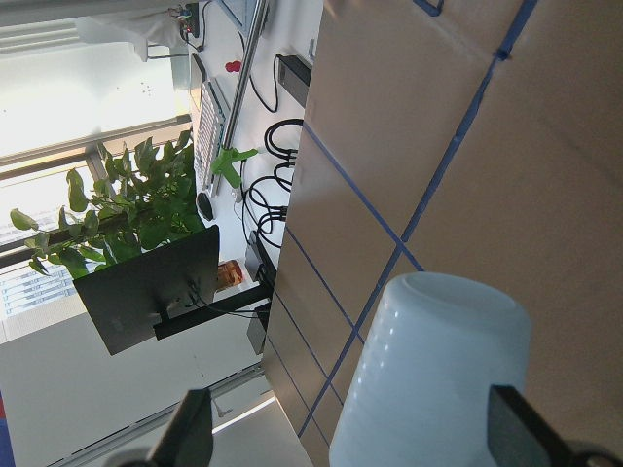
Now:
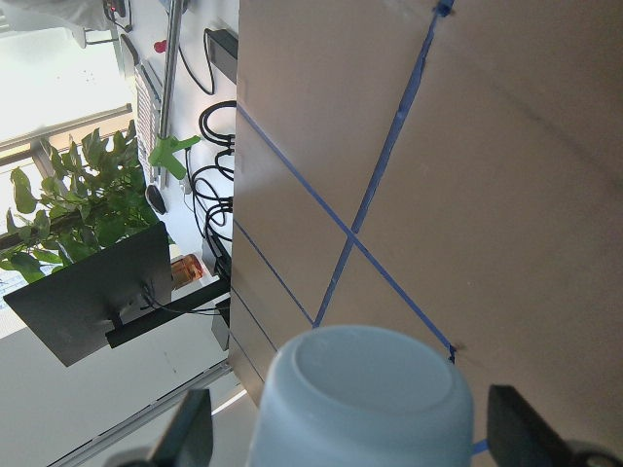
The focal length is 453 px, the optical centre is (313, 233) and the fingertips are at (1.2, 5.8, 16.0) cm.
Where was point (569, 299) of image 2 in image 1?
[597, 303]
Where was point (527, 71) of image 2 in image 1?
[570, 109]
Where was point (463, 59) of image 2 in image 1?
[516, 96]
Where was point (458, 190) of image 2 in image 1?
[503, 206]
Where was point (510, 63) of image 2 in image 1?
[557, 101]
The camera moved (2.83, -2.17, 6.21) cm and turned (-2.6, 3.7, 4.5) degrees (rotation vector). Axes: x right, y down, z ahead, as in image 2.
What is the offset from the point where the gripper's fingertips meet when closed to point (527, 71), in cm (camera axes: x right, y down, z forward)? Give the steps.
In image 1: (570, 109)
Lens distortion: small
Corrected for the turn = (570, 109) rotated by (2.6, -3.7, -4.5) degrees = (525, 73)
Shift in x = 525 - 527 = -2 px, too small to triangulate
Depth by eye ≈ 26.3 cm
Right of the camera = (x - centre x) · depth / focal length = (527 - 313) · 26.3 / 453 = 12.4 cm
Down from the camera = (y - centre y) · depth / focal length = (71 - 233) · 26.3 / 453 = -9.4 cm
From the fingertips = (right, down, depth) - fingertips = (12.4, -9.4, 26.3) - (1.2, 5.8, 16.0) = (11.2, -15.2, 10.3) cm
Between the fingers? no
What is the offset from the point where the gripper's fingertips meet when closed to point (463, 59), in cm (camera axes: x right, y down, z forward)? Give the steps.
In image 1: (516, 96)
Lens distortion: small
Corrected for the turn = (516, 96) rotated by (2.6, -3.7, -4.5) degrees = (473, 63)
Shift in x = 473 - 463 = 10 px
Pixels from centre = 473 - 313 = 160 px
Depth = (focal length · move right - pixels from centre · move ahead) / shift = (453 · 2.83 - 160 · 6.21) / 10 = (1281.99 - 993.6) / 10 = 288.39 / 10 = 28.8 cm
Right of the camera = (x - centre x) · depth / focal length = (463 - 313) · 28.8 / 453 = 9.5 cm
Down from the camera = (y - centre y) · depth / focal length = (59 - 233) · 28.8 / 453 = -11.1 cm
From the fingertips = (right, down, depth) - fingertips = (9.5, -11.1, 28.8) - (1.2, 5.8, 16.0) = (8.3, -16.9, 12.8) cm
Between the fingers? no
